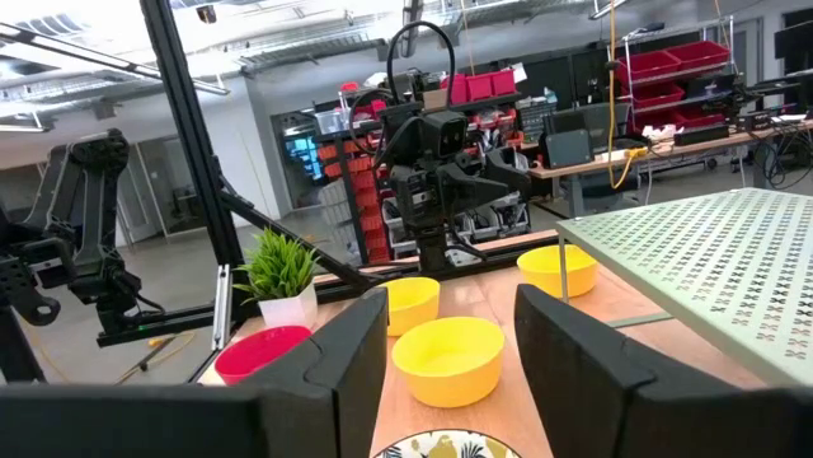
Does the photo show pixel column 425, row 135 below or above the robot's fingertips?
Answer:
Above
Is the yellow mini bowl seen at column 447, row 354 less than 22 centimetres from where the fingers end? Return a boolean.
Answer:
False
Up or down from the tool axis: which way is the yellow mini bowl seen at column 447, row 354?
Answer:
Down
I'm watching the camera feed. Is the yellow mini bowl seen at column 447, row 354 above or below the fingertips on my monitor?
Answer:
Below
